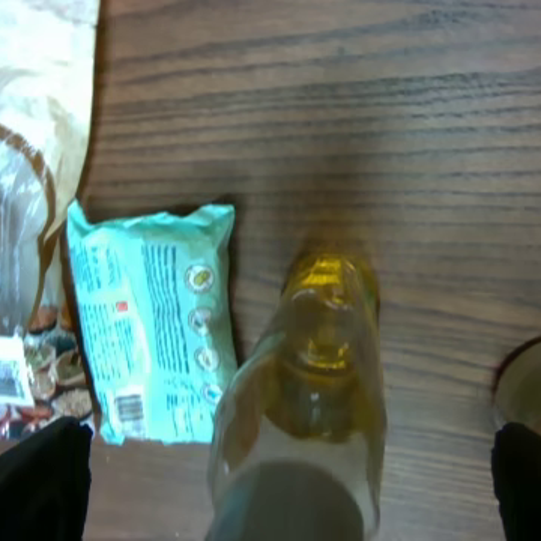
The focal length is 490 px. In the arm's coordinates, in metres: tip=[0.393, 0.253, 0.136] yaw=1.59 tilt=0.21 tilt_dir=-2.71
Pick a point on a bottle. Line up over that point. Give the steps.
Bottle: at (299, 423)
Spot straight below the gripper: (303, 441)
Gap right in the image ≈ -0.002 m
Gap up in the image ≈ -0.001 m
Image right, in the arm's axes = (cos(yaw), sin(yaw)) = (cos(1.59), sin(1.59)) = (-0.019, 1.000)
Image up, in the arm's axes = (-sin(yaw), cos(yaw)) = (-1.000, -0.019)
Move = gap right × image right + gap up × image up = -0.002 × (-0.019, 1.000) + (-0.001) × (-1.000, -0.019) = (0.001, -0.002) m
New position = tip + move = (0.393, 0.253) + (0.001, -0.002) = (0.394, 0.251) m
Distance to move = √(0.001² + (-0.002)²) = 0.002 m
Lined up before the move (within 0.02 m)? 0.002 < 0.02, so yes
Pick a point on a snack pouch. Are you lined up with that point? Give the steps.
Snack pouch: at (149, 262)
Spot straight below the gripper: (303, 441)
Gap right in the image ≈ -0.077 m
Gap up in the image ≈ 0.009 m
Image right, in the arm's axes = (cos(yaw), sin(yaw)) = (cos(1.59), sin(1.59)) = (-0.019, 1.000)
Image up, in the arm's axes = (-sin(yaw), cos(yaw)) = (-1.000, -0.019)
Move = gap right × image right + gap up × image up = -0.077 × (-0.019, 1.000) + 0.009 × (-1.000, -0.019) = (-0.008, -0.077) m
New position = tip + move = (0.393, 0.253) + (-0.008, -0.077) = (0.385, 0.176) m
Distance to move = √((-0.008)² + (-0.077)²) = 0.077 m
Lined up (within 0.02 m)? 0.077 ≥ 0.02, so no
